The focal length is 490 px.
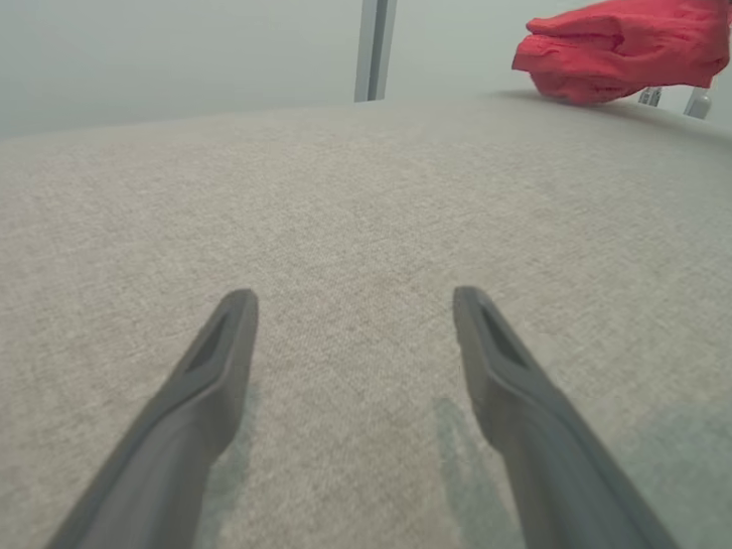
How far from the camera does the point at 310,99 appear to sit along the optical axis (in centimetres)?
71.8

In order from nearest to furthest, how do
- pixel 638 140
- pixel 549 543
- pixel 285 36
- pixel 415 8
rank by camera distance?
1. pixel 549 543
2. pixel 638 140
3. pixel 285 36
4. pixel 415 8

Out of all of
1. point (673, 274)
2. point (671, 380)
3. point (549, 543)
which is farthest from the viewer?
point (673, 274)

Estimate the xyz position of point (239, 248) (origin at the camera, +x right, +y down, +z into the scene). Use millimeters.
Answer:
(-42, -9, 163)

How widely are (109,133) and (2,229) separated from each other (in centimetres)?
12.7

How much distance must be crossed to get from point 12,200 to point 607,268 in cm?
22.0

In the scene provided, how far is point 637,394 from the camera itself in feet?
0.415

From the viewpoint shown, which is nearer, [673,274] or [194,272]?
[194,272]

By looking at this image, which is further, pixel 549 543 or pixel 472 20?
pixel 472 20

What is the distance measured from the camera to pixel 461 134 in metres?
0.303

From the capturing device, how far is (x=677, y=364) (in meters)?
0.139

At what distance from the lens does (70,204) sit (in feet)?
0.585

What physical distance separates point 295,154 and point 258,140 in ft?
0.108

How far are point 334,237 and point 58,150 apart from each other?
0.160 meters

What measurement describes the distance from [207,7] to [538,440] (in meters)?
0.639

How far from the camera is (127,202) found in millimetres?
183

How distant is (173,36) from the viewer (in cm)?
56.3

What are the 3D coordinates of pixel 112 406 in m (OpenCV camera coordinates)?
(-0.054, 0.028, 0.106)

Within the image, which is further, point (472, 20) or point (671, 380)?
point (472, 20)

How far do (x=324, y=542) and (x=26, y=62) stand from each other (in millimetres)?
590

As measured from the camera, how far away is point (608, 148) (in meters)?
0.306

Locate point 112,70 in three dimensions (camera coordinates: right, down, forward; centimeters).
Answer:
(-28.4, -23.0, 54.3)

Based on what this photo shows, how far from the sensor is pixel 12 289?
13.4 centimetres
